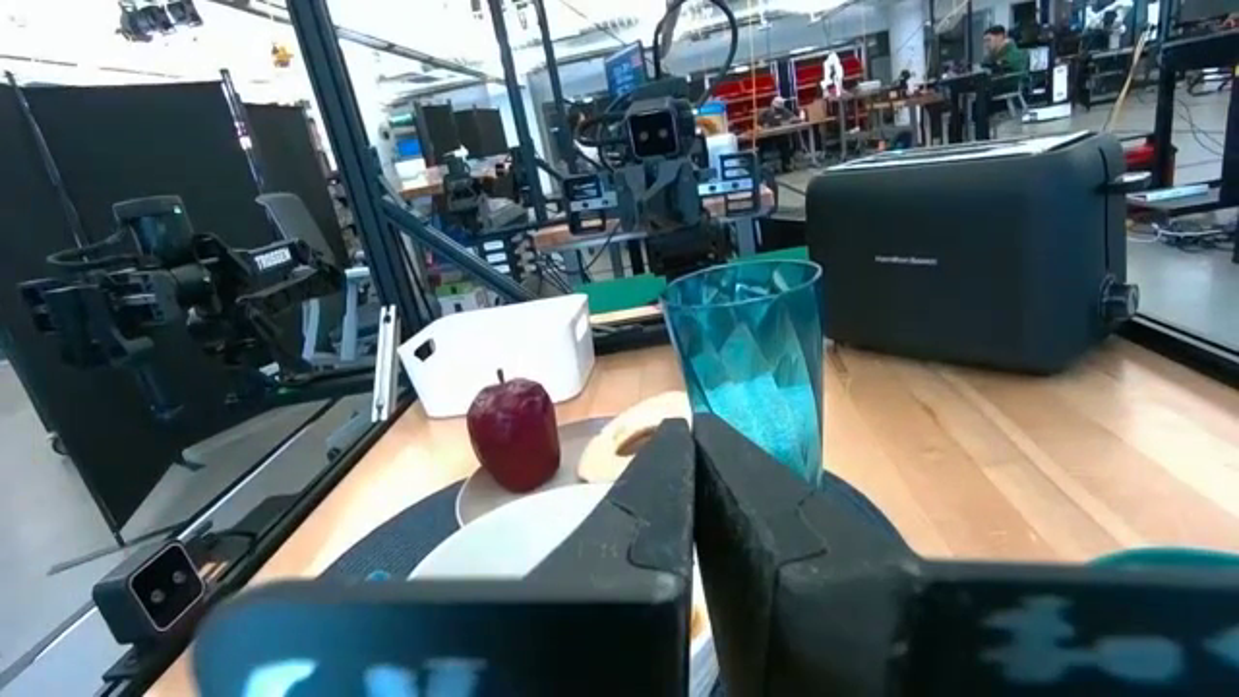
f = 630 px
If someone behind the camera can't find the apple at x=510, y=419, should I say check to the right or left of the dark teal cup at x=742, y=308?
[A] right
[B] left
[B] left
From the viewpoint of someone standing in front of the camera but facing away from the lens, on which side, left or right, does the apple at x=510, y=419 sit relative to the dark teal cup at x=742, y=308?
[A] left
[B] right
[A] left
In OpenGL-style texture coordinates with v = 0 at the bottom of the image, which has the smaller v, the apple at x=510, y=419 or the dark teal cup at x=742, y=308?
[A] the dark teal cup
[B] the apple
[B] the apple
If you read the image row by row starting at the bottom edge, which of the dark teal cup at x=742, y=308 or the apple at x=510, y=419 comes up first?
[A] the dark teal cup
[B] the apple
[B] the apple
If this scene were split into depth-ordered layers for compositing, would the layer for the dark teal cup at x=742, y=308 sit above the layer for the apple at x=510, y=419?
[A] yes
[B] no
[A] yes
